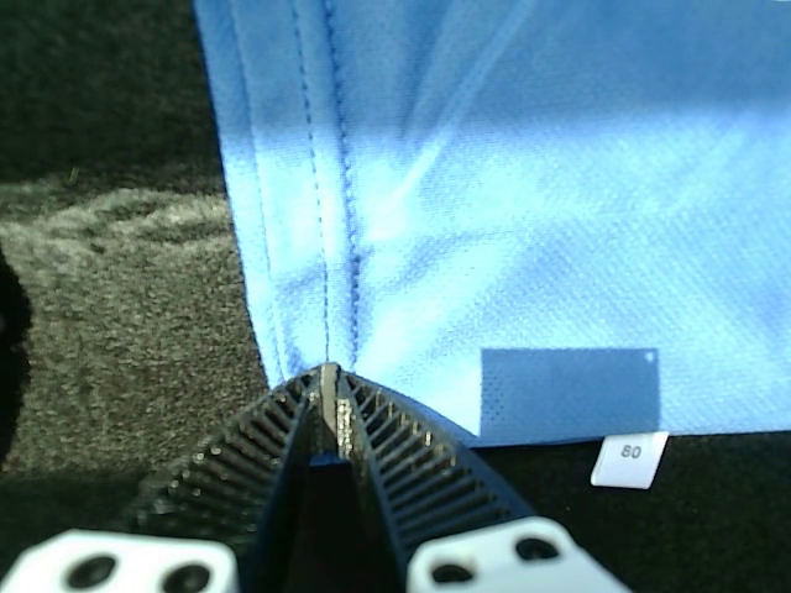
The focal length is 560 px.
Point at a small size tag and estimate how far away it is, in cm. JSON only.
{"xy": [629, 461], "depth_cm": 14.2}
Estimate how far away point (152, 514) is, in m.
0.083
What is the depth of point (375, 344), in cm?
13.1
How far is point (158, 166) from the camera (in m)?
0.127
